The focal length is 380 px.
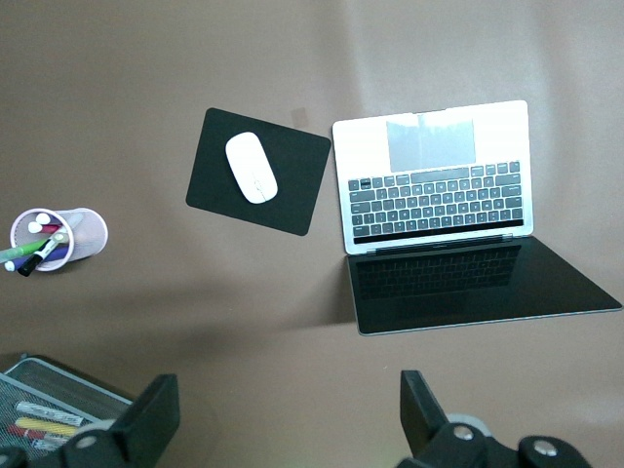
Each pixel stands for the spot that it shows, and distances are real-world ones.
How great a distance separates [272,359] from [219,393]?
0.112 meters

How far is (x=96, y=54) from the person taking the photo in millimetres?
595

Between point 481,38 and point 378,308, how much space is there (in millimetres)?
446

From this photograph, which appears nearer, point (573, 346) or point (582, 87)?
point (582, 87)

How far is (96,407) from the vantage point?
612 millimetres

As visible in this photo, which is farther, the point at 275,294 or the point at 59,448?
the point at 275,294

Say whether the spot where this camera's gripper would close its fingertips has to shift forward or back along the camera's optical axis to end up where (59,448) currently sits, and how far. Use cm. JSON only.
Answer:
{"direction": "back", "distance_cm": 6.1}

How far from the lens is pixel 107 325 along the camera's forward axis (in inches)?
25.31

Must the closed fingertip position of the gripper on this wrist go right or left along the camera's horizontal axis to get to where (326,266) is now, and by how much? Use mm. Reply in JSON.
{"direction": "right", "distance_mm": 28}

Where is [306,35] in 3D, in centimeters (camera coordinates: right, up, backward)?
(-1.3, 31.5, -58.4)

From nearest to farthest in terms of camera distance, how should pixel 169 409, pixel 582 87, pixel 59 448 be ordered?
pixel 59 448 < pixel 169 409 < pixel 582 87

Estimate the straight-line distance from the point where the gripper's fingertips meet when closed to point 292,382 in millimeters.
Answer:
516

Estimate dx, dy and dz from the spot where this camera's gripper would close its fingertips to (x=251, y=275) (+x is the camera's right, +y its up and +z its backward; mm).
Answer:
(-96, 0, -463)

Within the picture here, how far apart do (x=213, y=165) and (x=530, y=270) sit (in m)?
0.495

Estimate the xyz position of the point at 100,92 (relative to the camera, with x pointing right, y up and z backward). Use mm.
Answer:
(-344, 234, -601)

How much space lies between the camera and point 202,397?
0.652 m

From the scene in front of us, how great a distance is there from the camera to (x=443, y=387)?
2.098ft

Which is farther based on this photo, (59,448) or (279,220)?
(279,220)

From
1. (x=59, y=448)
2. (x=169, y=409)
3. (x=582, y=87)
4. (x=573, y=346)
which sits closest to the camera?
(x=59, y=448)

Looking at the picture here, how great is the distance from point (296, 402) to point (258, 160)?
41.2cm

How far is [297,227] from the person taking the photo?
0.618 metres

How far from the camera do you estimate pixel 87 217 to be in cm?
59.9

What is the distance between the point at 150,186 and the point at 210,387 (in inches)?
13.98

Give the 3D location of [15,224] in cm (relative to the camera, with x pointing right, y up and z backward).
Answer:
(-41.9, 1.9, -52.3)

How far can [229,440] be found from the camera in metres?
0.660

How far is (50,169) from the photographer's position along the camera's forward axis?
616 millimetres

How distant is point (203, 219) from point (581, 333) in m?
0.655
